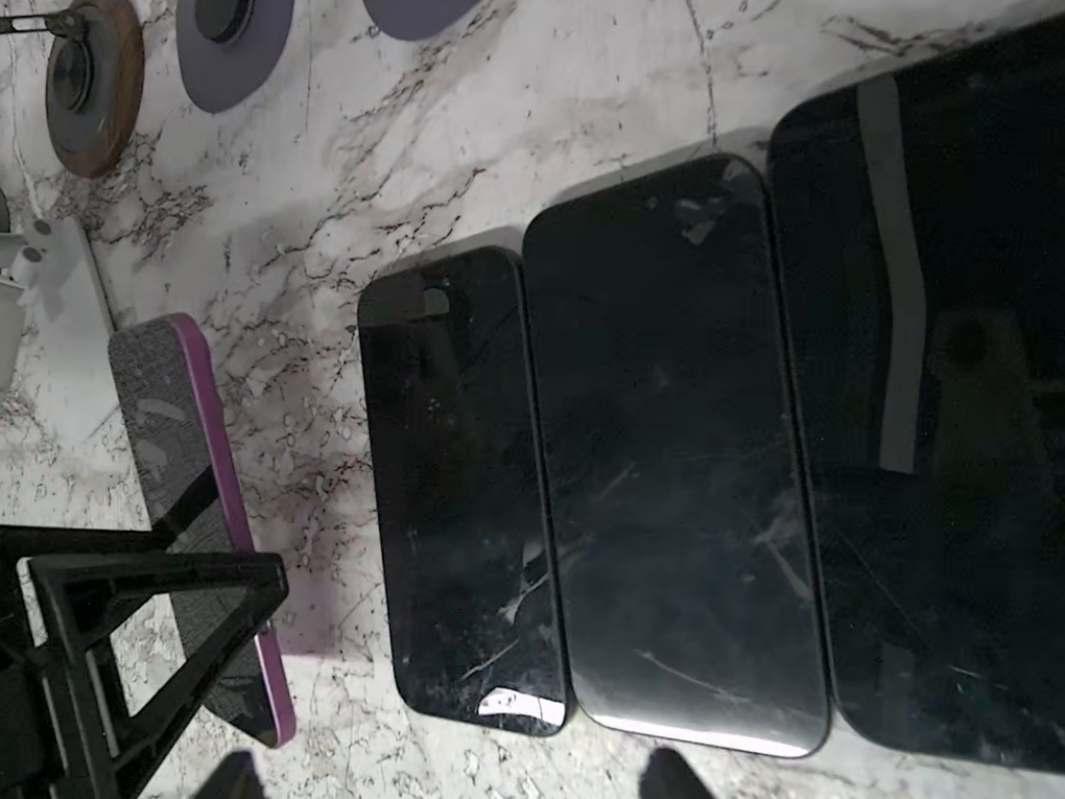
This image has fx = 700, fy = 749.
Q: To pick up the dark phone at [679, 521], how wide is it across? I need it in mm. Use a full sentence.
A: The dark phone at [679, 521] has a width of 68 millimeters.
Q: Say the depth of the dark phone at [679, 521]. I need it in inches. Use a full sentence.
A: The dark phone at [679, 521] has a depth from the camera of 8 inches.
